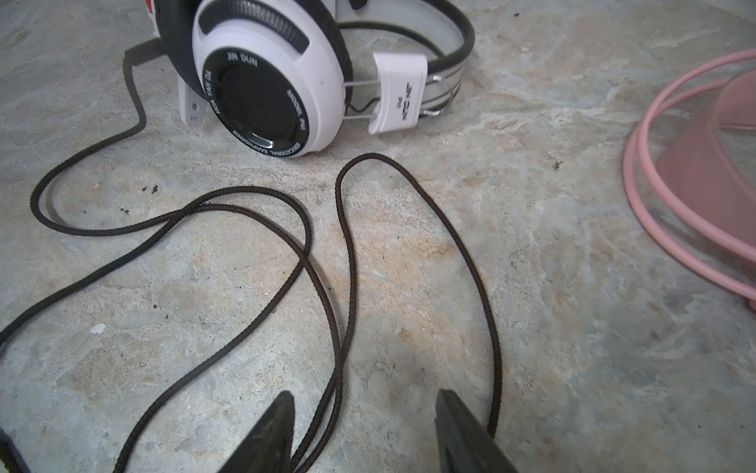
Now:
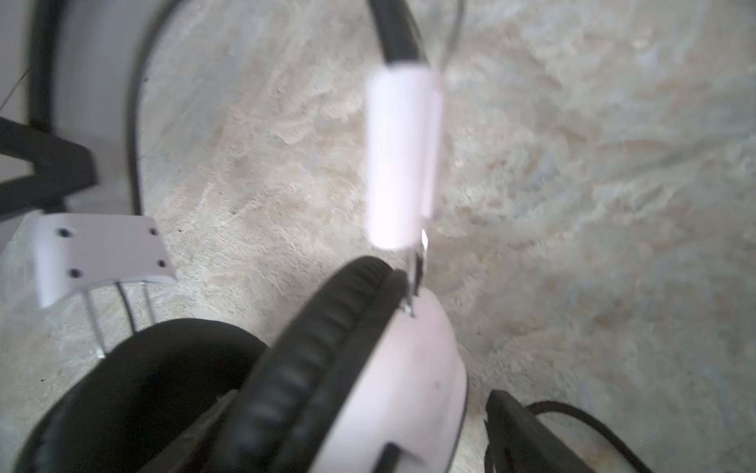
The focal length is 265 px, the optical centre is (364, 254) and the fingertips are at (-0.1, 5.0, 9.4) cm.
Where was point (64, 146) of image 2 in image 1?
out of view
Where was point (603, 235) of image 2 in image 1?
[480, 138]
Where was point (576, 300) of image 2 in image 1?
[455, 168]
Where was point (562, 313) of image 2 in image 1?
[445, 174]
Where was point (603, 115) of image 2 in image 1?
[496, 78]
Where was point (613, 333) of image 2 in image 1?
[471, 188]
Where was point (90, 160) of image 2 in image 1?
out of view
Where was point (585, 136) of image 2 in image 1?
[484, 85]
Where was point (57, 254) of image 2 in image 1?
out of view
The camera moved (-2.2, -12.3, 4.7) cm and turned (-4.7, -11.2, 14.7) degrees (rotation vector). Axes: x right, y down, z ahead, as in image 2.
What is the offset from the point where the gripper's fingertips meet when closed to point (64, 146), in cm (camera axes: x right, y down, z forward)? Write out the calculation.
Match in image 1: out of view, so can't triangulate
Depth ≈ 9.7 cm
Right of the camera ≈ -11.0 cm
Down from the camera ≈ -3.7 cm
From the fingertips = (right, down, depth) - fingertips = (-11.0, -3.7, 9.7) - (-0.1, 5.0, 9.4) = (-10.9, -8.7, 0.3) cm
Between the fingers? no
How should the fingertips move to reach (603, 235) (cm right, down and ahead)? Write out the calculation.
Match in image 1: (480, 138)
Lens distortion: small
Corrected for the turn = (480, 138) rotated by (4.7, 11.2, -14.7) degrees = (512, 60)
Shift in y = 60 - 235 = -175 px
Pixels from centre = 60 - 254 = -194 px
Depth = (focal length · move down - pixels from centre · move ahead) / shift = (265 · (-12.3) - (-194) · 4.7) / (-175) = (-3259.5 - (-911.8)) / (-175) = -2347.7 / (-175) = 13.4 cm
Right of the camera = (x - centre x) · depth / focal length = (603 - 364) · 13.4 / 265 = 12.1 cm
Down from the camera = (y - centre y) · depth / focal length = (235 - 254) · 13.4 / 265 = -1.0 cm
From the fingertips = (right, down, depth) - fingertips = (12.1, -1.0, 13.4) - (-0.1, 5.0, 9.4) = (12.2, -6.0, 4.0) cm
Between the fingers? no
